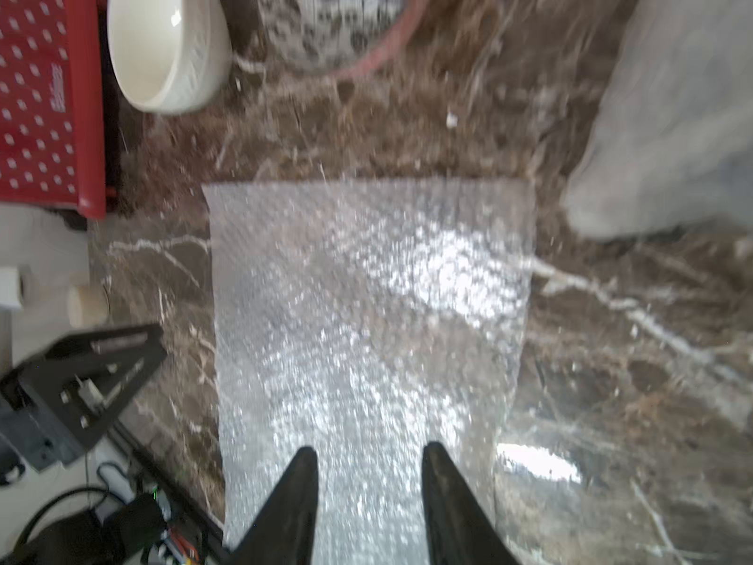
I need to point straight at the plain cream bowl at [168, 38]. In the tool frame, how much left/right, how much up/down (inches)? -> left by 7.2 inches and up by 5.6 inches
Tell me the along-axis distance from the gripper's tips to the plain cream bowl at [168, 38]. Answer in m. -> approx. 0.278 meters
